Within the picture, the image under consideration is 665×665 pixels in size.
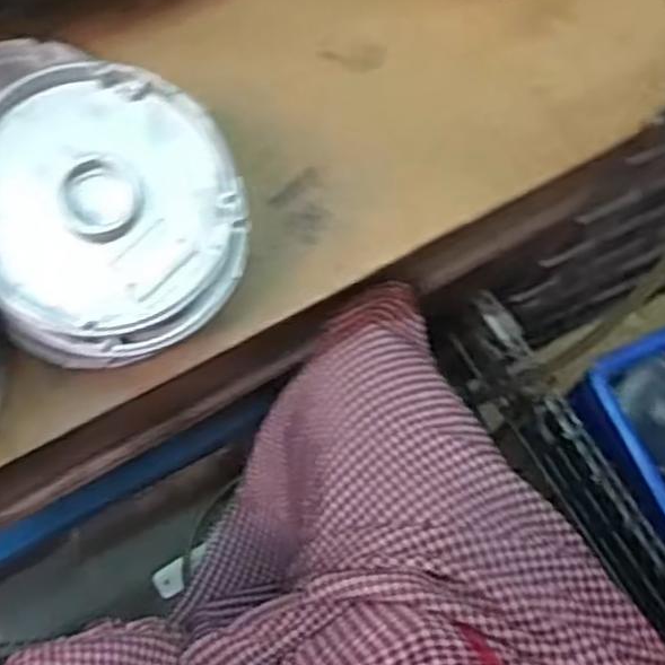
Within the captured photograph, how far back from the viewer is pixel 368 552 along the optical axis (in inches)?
22.11

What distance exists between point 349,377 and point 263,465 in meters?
0.157

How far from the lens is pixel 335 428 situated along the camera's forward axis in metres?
0.634

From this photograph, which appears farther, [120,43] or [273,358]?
[273,358]

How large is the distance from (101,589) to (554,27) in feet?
2.858

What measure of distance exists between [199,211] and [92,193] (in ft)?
0.183

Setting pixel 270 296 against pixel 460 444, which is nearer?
pixel 270 296

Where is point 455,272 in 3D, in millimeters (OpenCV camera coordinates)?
(115, -56, 804)

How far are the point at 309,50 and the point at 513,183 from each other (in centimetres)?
17.0

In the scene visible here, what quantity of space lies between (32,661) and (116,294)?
262 millimetres

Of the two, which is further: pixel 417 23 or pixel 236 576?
pixel 236 576

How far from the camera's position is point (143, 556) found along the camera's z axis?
3.672ft

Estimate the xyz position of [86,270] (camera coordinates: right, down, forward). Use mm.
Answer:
(-127, -32, 429)

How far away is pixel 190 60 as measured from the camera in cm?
58.1

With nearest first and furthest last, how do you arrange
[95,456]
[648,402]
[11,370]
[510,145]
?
1. [11,370]
2. [510,145]
3. [95,456]
4. [648,402]

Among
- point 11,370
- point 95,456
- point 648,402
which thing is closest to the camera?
point 11,370

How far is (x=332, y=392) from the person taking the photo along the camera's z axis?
64.8cm

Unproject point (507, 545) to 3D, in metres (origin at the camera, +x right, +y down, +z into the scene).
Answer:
(0.117, 0.143, 0.565)

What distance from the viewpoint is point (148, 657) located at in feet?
1.871

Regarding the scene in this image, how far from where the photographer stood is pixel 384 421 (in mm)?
625

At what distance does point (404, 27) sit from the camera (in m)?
0.608

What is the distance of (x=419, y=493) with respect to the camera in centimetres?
59.1

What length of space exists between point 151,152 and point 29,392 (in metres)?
0.164
